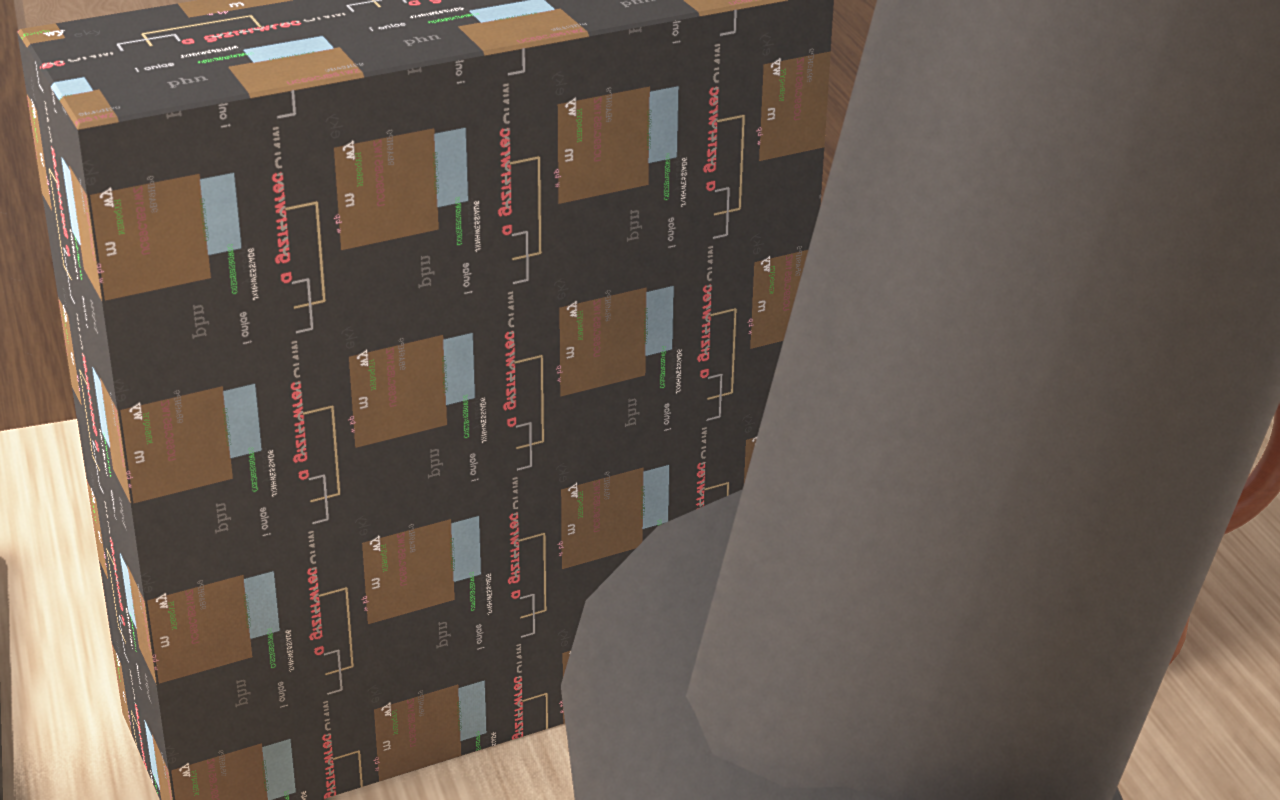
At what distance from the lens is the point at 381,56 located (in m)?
0.470

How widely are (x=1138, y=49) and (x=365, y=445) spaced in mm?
267

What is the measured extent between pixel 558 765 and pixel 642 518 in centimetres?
7.1

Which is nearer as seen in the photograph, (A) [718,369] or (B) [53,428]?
(A) [718,369]

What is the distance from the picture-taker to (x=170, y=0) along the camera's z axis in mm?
1870

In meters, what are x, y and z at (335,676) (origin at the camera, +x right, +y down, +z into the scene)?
(-0.077, 0.070, 0.543)

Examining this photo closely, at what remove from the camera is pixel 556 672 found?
0.577m

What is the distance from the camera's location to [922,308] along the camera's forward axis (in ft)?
1.040

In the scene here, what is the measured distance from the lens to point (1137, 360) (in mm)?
310

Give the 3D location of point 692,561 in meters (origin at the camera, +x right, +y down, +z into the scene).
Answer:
(0.010, 0.032, 0.422)

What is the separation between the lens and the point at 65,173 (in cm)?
46.5

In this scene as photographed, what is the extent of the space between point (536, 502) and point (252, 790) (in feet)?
0.341

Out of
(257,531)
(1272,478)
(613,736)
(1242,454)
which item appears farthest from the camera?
(1272,478)

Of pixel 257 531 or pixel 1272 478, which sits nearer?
pixel 257 531

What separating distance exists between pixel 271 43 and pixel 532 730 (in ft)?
0.680

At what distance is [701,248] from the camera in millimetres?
527

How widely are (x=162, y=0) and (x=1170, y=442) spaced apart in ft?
5.454

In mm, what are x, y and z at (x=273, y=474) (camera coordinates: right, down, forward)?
(-86, 17, 503)

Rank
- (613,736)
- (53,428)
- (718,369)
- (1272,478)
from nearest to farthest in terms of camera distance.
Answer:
(613,736), (718,369), (1272,478), (53,428)

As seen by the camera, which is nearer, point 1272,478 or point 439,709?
point 439,709

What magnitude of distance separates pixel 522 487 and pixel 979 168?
25.4 centimetres

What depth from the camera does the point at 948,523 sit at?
32.9 cm

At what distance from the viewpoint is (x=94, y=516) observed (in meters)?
0.549
